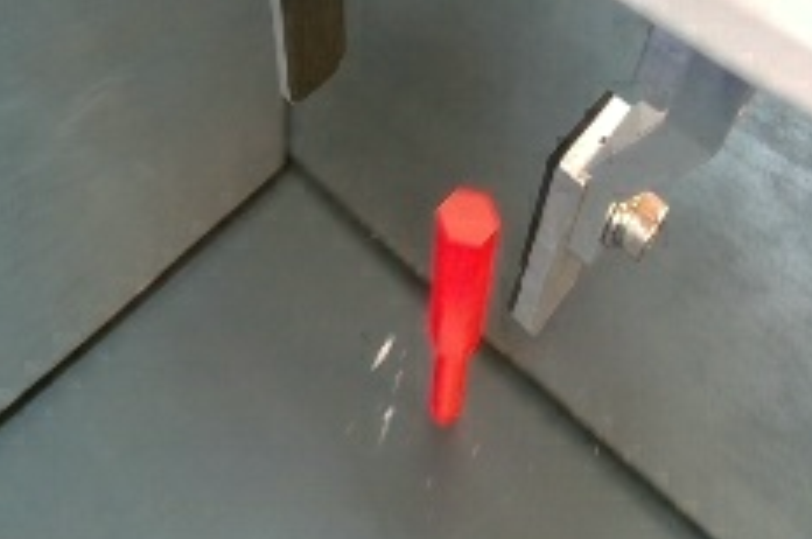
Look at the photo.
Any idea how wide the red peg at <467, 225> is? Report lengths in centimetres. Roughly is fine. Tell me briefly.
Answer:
The real-world width of the red peg at <467, 225> is close to 2 cm.
